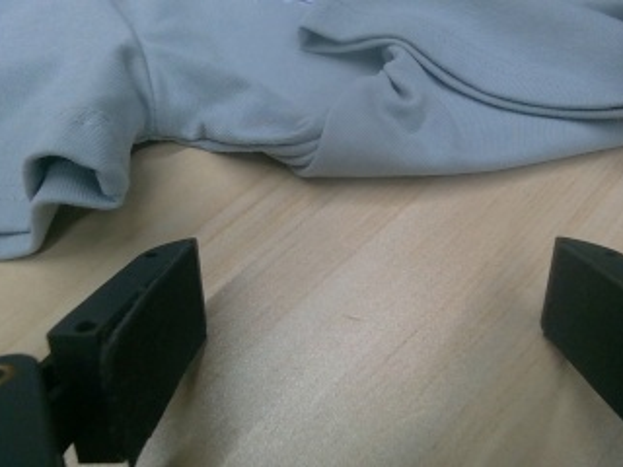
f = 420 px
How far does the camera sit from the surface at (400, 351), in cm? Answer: 9.6 centimetres.
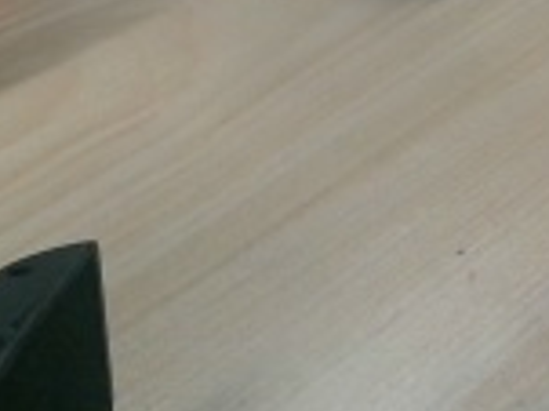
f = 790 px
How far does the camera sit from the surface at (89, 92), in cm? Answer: 16.6 centimetres.
